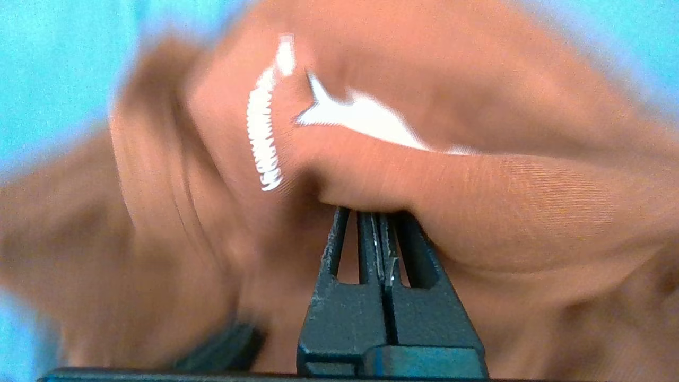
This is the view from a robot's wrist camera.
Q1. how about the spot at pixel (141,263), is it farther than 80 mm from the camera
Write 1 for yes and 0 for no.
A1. 1

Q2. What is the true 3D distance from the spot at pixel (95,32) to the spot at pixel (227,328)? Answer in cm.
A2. 22.1 cm

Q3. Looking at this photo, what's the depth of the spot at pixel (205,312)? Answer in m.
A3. 0.166 m

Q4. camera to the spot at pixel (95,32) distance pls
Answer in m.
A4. 0.233 m

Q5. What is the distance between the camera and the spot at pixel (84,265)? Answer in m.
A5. 0.171 m

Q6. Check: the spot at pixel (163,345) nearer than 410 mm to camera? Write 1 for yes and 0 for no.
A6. 1

